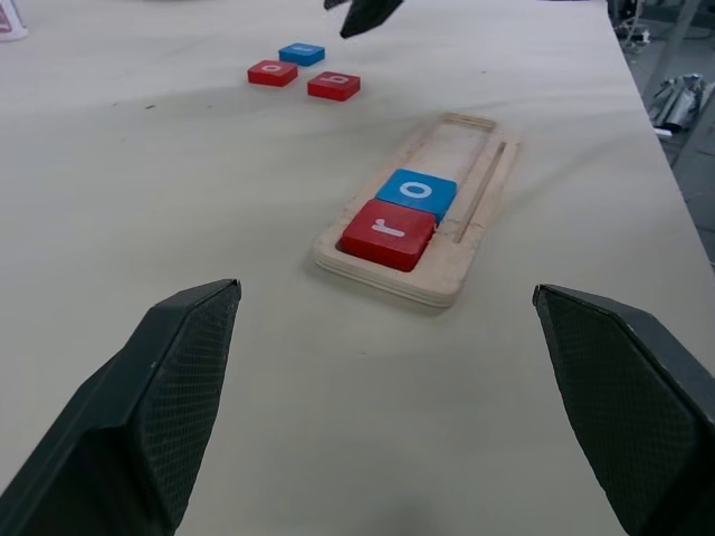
Q: Is the spot at (604, 137) nearer to the camera than the spot at (342, 63), or the other way round?
[A] the spot at (604, 137)
[B] the spot at (342, 63)
A: A
Q: Q: distance between the spot at (618, 496) and the spot at (602, 325)?
[A] 11.1 cm
[B] 2.8 cm
[C] 22.2 cm
[D] 5.6 cm
A: B
Q: Tell me: the spot at (305, 114) or the spot at (622, 394), which is nearer the camera?
[A] the spot at (305, 114)
[B] the spot at (622, 394)
A: B
Q: Distance of the spot at (602, 325) from the lens?
[A] 15.7 cm
[B] 7.7 cm
[C] 3.8 cm
[D] 1.8 cm
A: B
Q: The spot at (374, 243) or the spot at (618, 496): which one is nearer the camera?
[A] the spot at (618, 496)
[B] the spot at (374, 243)
A: A
Q: Could you work out the distance between the spot at (374, 243) and the spot at (305, 114)?
[A] 7.5 cm
[B] 18.2 cm
[C] 11.7 cm
A: B
Q: I want to know how far the spot at (604, 137) is from the spot at (342, 63).
[A] 12.0 cm
[B] 22.8 cm
A: B
